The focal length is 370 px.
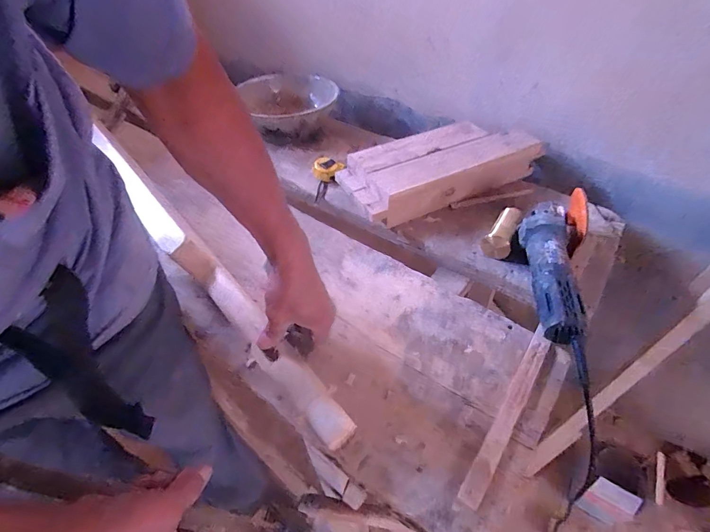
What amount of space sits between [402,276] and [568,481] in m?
0.78

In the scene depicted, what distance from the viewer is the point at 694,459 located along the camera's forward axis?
0.99m

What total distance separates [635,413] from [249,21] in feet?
5.23

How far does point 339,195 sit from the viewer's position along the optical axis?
77.5 centimetres

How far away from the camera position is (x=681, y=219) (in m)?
0.77

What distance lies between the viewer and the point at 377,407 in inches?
17.82

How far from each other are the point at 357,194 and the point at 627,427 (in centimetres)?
105.6

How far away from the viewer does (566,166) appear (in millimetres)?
842

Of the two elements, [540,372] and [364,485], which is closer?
[364,485]

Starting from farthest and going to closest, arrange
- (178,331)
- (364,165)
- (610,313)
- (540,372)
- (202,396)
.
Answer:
1. (610,313)
2. (364,165)
3. (202,396)
4. (178,331)
5. (540,372)

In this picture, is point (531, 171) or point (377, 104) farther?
point (377, 104)

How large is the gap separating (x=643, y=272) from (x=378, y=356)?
0.73 meters

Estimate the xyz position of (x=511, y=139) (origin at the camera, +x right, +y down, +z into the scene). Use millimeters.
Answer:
(334, -269, 782)

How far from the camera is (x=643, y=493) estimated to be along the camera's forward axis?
0.84 meters

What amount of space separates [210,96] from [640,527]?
1341 mm

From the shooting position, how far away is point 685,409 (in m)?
0.94

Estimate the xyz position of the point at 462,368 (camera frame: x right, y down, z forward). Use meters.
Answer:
(0.144, 0.138, 0.491)

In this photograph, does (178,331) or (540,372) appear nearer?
(540,372)

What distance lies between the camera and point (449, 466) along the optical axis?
0.41m

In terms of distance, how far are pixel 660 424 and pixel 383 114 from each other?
1.16 m

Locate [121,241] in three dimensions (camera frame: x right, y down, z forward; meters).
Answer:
(-0.280, -0.029, 0.439)

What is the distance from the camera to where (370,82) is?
1.06m

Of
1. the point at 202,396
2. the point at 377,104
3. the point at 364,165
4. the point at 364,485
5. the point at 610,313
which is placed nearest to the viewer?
the point at 364,485
